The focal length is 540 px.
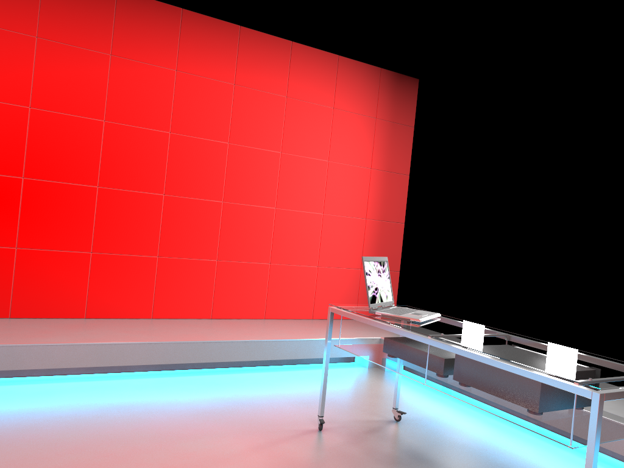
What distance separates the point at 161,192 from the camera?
4315 millimetres

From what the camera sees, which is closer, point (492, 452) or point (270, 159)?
point (492, 452)

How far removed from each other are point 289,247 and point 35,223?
2070 mm

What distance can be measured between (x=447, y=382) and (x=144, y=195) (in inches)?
113

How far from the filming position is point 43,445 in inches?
95.5

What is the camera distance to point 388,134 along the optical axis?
5421 millimetres

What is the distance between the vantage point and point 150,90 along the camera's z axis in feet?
13.9

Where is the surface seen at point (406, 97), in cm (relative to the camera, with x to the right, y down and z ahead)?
(96, -139, 551)

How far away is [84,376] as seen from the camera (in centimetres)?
349

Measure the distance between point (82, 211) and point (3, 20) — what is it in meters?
1.40

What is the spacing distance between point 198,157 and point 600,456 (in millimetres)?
3465

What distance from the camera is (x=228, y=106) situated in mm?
4559

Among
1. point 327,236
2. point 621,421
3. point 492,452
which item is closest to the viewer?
point 621,421

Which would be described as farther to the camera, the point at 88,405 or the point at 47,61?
the point at 47,61

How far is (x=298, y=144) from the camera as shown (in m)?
4.92

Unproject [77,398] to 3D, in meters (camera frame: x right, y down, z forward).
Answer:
(-1.34, 0.93, 3.07)

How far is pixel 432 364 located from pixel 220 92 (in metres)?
3.02

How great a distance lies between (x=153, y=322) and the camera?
166 inches

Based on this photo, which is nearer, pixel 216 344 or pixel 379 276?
pixel 379 276

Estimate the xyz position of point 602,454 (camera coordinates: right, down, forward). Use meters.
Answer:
(1.62, 1.23, 3.00)

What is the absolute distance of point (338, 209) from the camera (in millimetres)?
5173

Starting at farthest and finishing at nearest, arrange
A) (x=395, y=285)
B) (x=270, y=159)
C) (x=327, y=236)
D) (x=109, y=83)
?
(x=395, y=285)
(x=327, y=236)
(x=270, y=159)
(x=109, y=83)

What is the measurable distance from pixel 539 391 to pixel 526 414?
0.34 feet
